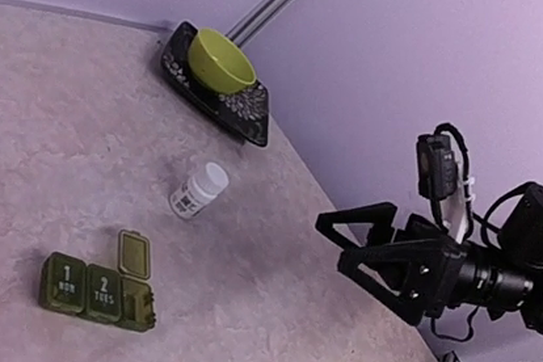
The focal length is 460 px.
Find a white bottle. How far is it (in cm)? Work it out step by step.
Location: (197, 189)
Opposite edges: (175, 212), (220, 167)
Apparent size = sqrt((220 - 175)^2 + (212 - 167)^2) = 64 px
Real size: about 6.5 cm
Distance from the camera = focal length * real size / apparent size = 460 * 6.5 / 64 = 46.7 cm
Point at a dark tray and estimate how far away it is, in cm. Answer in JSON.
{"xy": [248, 117], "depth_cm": 69.1}
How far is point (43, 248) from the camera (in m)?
0.314
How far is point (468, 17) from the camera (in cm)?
70.7
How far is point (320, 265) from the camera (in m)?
0.619
